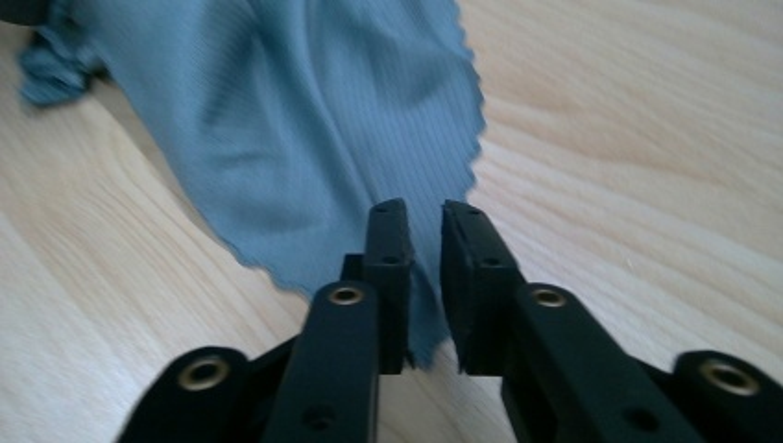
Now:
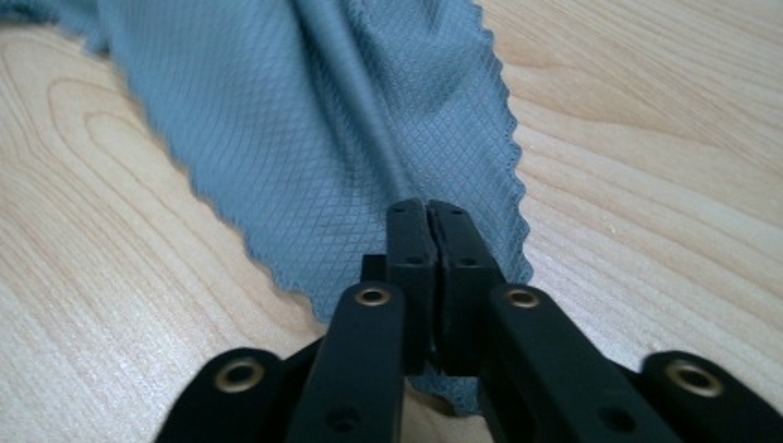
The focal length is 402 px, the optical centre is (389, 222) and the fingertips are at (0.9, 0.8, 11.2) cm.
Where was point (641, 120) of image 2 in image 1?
[654, 161]
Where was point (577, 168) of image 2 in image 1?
[594, 205]
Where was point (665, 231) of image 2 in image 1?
[679, 265]
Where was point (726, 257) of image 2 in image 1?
[737, 291]
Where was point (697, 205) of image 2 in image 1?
[708, 241]
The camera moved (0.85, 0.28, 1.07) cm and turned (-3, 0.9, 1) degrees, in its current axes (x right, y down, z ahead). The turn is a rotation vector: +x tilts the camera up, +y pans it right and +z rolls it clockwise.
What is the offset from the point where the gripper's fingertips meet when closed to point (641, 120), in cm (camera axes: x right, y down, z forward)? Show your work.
Same point in image 1: (654, 161)
Lens distortion: small
Without the rotation = (654, 161) rotated by (3, -0.9, -1) degrees = (646, 135)
Shift in y = 135 - 120 = 15 px
Pixels from centre = 135 - 222 = -87 px
Depth = (focal length * move down - pixels from centre * move ahead) / shift = (402 * 0.28 - (-87) * 1.07) / 15 = (112.56 - (-93.09)) / 15 = 205.65 / 15 = 13.7 cm
Right of the camera = (x - centre x) * depth / focal length = (641 - 389) * 13.7 / 402 = 8.6 cm
Down from the camera = (y - centre y) * depth / focal length = (120 - 222) * 13.7 / 402 = -3.5 cm
From the fingertips = (right, down, depth) - fingertips = (8.6, -3.5, 13.7) - (0.9, 0.8, 11.2) = (7.7, -4.3, 2.5) cm
If I closed now, would that point be between the fingertips? no
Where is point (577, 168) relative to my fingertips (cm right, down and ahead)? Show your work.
Same point in image 1: (594, 205)
Lens distortion: small
Without the rotation = (594, 205) rotated by (3, -0.9, -1) degrees = (586, 181)
Shift in y = 181 - 168 = 13 px
Pixels from centre = 181 - 222 = -41 px
Depth = (focal length * move down - pixels from centre * move ahead) / shift = (402 * 0.28 - (-41) * 1.07) / 13 = (112.56 - (-43.87)) / 13 = 156.43 / 13 = 12.0 cm
Right of the camera = (x - centre x) * depth / focal length = (577 - 389) * 12.0 / 402 = 5.6 cm
Down from the camera = (y - centre y) * depth / focal length = (168 - 222) * 12.0 / 402 = -1.6 cm
From the fingertips = (right, down, depth) - fingertips = (5.6, -1.6, 12.0) - (0.9, 0.8, 11.2) = (4.7, -2.4, 0.8) cm
If I closed now, would that point be between the fingertips? no
